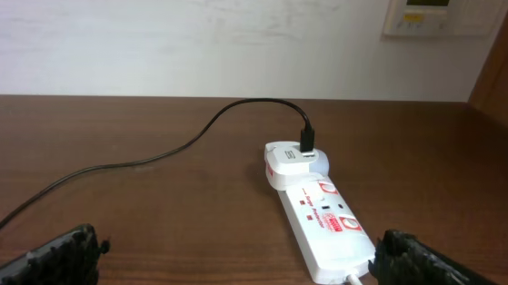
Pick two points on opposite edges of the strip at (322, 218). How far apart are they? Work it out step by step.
Physical size ≈ 6.8 cm
Endpoints: (292, 232), (348, 207)
Size in the image = √((348 - 292)² + (232 - 207)²) = 61 px
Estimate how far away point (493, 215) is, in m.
0.351
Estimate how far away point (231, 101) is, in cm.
61.0
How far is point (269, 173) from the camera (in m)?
0.348
